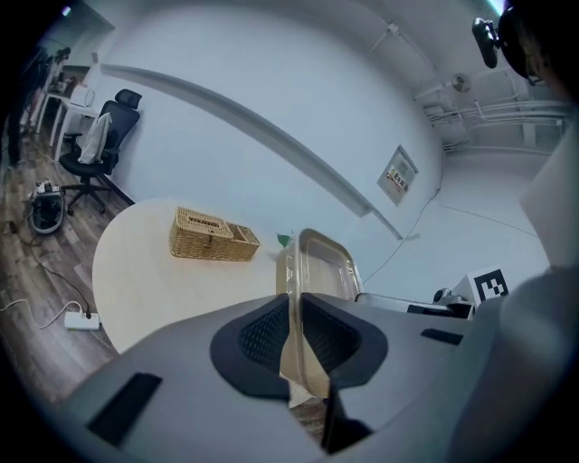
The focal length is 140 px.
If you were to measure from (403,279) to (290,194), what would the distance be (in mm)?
1643

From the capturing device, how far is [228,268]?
43.9 cm

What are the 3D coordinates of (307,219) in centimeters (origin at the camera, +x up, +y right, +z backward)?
(10.8, 17.0, -142.2)

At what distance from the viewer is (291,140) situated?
43.24 inches

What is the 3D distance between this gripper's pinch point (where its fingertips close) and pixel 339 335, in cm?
5.0

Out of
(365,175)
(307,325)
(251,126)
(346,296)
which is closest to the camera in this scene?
(307,325)

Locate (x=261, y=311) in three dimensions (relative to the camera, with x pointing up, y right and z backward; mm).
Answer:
(-52, -18, -79)

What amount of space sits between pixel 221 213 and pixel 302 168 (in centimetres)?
87.5

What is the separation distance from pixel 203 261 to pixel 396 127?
206.5cm

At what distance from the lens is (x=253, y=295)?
405mm

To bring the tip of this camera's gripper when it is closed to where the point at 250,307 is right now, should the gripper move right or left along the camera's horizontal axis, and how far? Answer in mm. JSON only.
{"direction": "left", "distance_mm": 36}

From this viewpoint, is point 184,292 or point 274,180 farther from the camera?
point 274,180

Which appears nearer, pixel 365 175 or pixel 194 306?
pixel 194 306

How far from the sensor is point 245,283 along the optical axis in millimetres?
429

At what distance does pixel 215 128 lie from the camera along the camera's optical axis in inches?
40.11

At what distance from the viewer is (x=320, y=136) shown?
105.6cm

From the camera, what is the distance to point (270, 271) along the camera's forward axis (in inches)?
22.65

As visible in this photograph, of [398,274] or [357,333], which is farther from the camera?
[398,274]

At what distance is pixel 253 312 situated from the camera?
0.077 metres

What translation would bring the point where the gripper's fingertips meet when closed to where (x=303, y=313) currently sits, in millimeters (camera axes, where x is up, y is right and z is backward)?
(-15, 2, 9)

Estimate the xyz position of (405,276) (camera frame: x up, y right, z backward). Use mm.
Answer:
(-560, 1373, -1306)

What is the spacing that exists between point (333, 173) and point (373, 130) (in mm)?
646

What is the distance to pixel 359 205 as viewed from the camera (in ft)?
4.801

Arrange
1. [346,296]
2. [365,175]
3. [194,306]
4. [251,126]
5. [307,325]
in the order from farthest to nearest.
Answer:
[365,175]
[251,126]
[194,306]
[346,296]
[307,325]

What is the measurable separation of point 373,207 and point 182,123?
2194 mm

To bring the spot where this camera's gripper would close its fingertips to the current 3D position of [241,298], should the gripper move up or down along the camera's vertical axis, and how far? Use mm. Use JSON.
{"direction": "down", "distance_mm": 151}

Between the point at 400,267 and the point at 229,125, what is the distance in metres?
2.460
